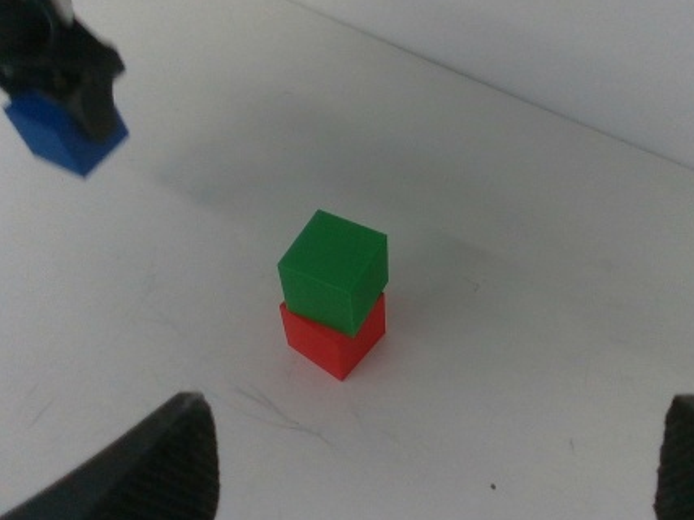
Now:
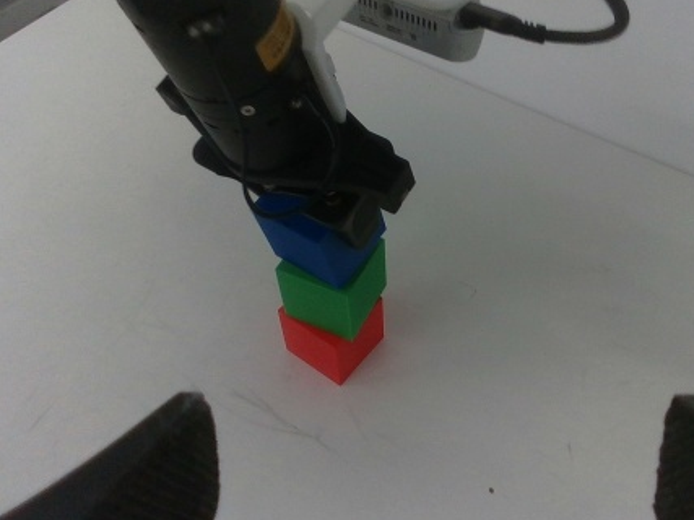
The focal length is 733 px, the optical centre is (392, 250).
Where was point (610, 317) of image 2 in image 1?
[612, 313]
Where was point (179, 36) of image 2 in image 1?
moved
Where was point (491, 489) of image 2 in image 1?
[493, 486]
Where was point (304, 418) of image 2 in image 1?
[306, 414]
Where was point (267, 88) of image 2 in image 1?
moved
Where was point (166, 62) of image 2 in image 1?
moved
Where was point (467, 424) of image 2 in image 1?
[469, 421]
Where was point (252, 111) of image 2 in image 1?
moved
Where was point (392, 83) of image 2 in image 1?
[394, 78]
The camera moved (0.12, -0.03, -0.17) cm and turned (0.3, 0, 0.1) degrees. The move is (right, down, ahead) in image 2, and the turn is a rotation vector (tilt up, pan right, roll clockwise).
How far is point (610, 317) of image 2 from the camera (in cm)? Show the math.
Match in image 1: (612, 313)
Lens distortion: small
Corrected for the turn = (612, 313) rotated by (-0.3, 0, -0.1) degrees = (612, 316)
Shift in x = 612 − 610 = 2 px, too small to triangulate
Estimated depth ≈ 54.7 cm
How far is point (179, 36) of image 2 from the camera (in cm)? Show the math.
Match in image 1: it moved, so can't triangulate
Estimated depth ≈ 25.1 cm
